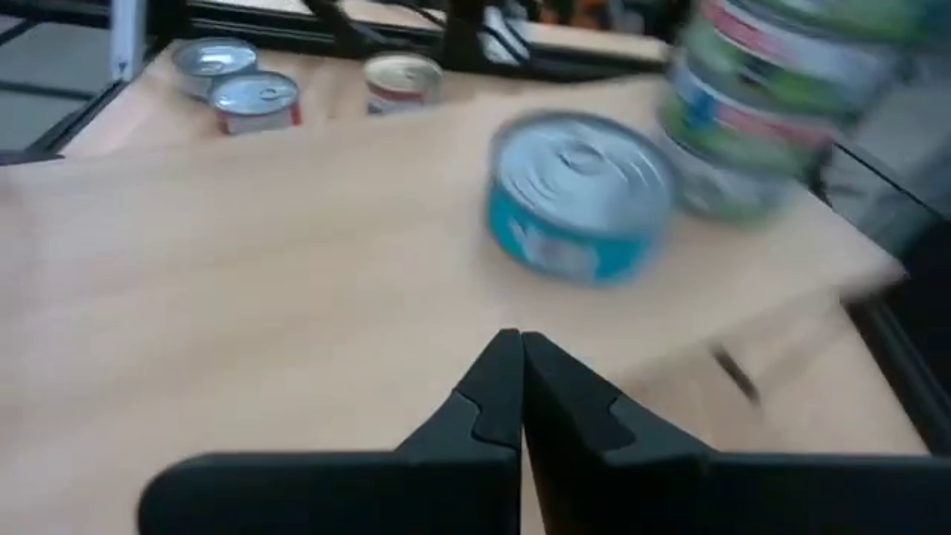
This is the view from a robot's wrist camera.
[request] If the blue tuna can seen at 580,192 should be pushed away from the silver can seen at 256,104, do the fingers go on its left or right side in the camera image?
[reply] Left
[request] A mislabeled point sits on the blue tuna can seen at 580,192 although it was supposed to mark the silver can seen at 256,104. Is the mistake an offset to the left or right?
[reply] Right
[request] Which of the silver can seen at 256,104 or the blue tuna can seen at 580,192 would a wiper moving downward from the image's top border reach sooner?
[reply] The silver can
